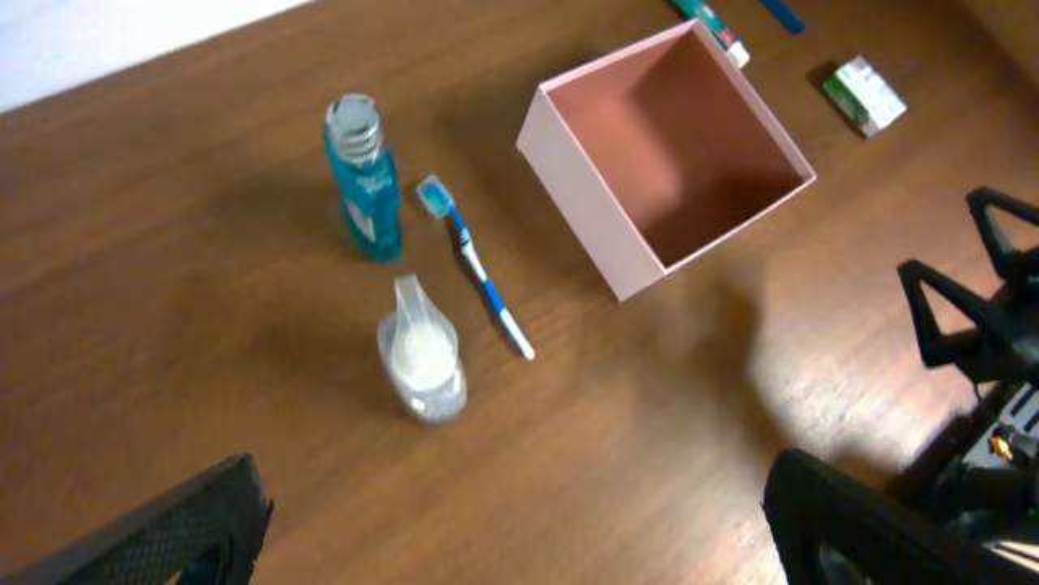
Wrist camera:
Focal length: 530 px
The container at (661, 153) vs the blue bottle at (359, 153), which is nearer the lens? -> The blue bottle
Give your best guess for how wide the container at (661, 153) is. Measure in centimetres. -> 21.4 centimetres
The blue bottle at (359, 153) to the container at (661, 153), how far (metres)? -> 0.351 metres
